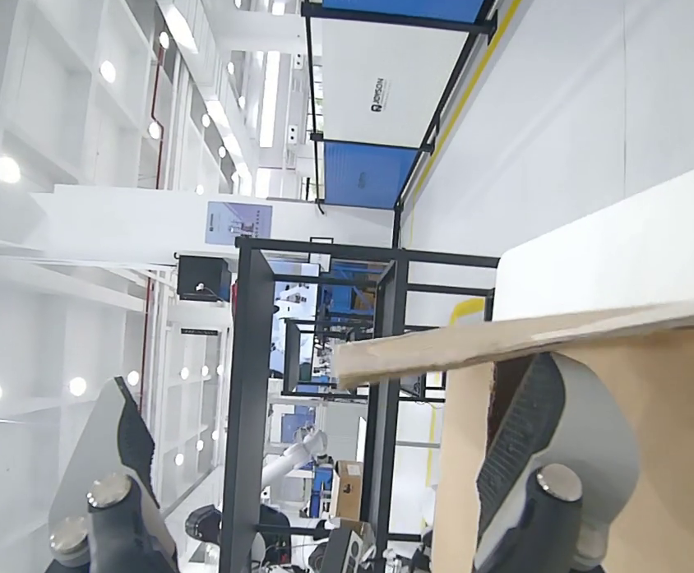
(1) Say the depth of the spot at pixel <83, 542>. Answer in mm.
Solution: Its depth is about 68 millimeters.
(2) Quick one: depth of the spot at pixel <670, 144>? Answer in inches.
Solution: It's 41.2 inches away.
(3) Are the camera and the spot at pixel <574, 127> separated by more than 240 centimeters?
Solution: no
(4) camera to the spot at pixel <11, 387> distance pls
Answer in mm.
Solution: About 3408 millimeters.
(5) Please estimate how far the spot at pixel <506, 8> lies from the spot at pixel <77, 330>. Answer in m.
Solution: 4.726 meters
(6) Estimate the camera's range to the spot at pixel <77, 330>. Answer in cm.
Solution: Roughly 420.6 centimeters from the viewpoint.
